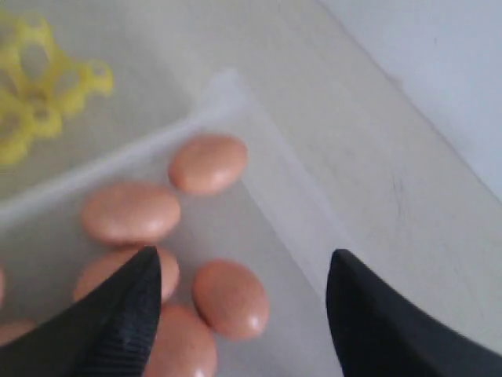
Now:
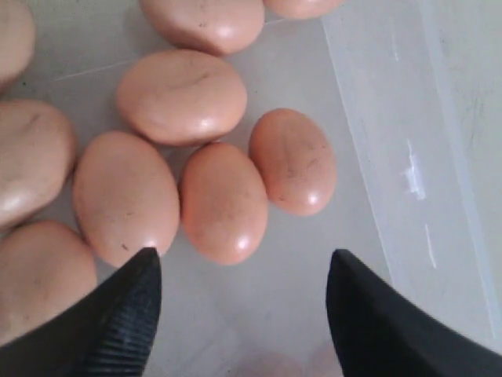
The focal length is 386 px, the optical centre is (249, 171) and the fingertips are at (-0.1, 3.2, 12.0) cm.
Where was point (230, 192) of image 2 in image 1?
[177, 348]
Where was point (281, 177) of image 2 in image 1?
[221, 317]
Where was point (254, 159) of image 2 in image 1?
[198, 307]
